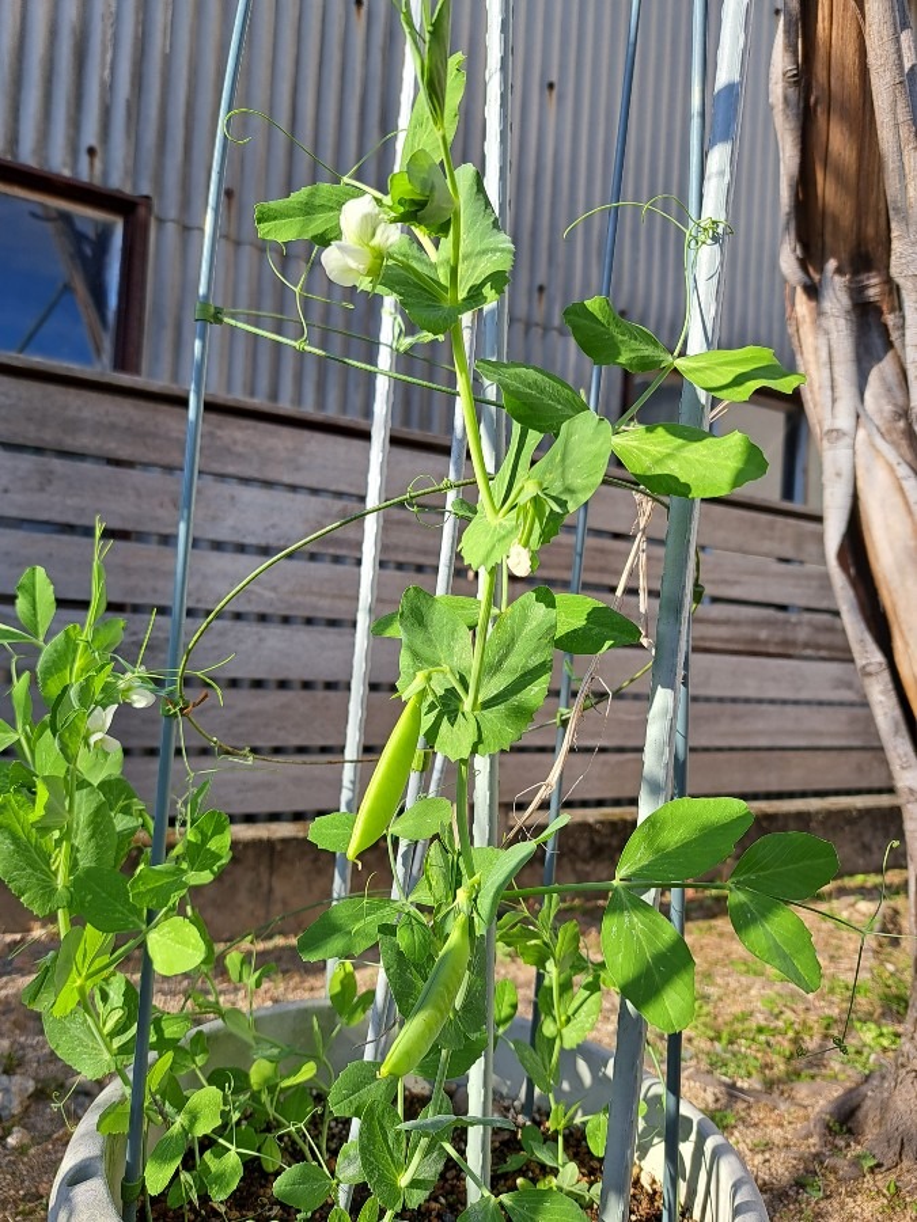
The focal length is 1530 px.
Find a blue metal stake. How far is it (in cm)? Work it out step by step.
Pixel: (178, 608)
Edge pixels: (131, 1217), (245, 0)
Size in pixels = sqrt((245 - 131)^2 + (1217 - 0)^2) = 1222 px
Actual size ≈ 63.9 cm
Distance = focal length * actual size / size in pixels = 1530 * 63.9 / 1222 = 80.0 cm
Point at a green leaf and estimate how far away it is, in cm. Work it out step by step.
Pixel: (516, 670)
Edge pixels: (492, 752), (540, 587)
Size in pixels = sqrt((540 - 492)^2 + (752 - 587)^2) = 172 px
Actual size ≈ 7.5 cm
Distance = focal length * actual size / size in pixels = 1530 * 7.5 / 172 = 66.7 cm
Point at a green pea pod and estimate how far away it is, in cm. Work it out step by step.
Pixel: (432, 1004)
Edge pixels: (396, 1077), (468, 914)
Size in pixels = sqrt((468 - 396)^2 + (1077 - 914)^2) = 178 px
Actual size ≈ 7.1 cm
Distance = focal length * actual size / size in pixels = 1530 * 7.1 / 178 = 61.0 cm
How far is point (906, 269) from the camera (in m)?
1.122
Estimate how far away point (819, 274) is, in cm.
117.9
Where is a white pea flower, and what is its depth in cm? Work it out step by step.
Pixel: (359, 243)
Edge pixels: (343, 284), (376, 204)
Size in pixels = sqrt((376 - 343)^2 + (284 - 204)^2) = 87 px
Actual size ≈ 3.7 cm
Distance = focal length * actual size / size in pixels = 1530 * 3.7 / 87 = 65.1 cm
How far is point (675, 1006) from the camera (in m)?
0.644
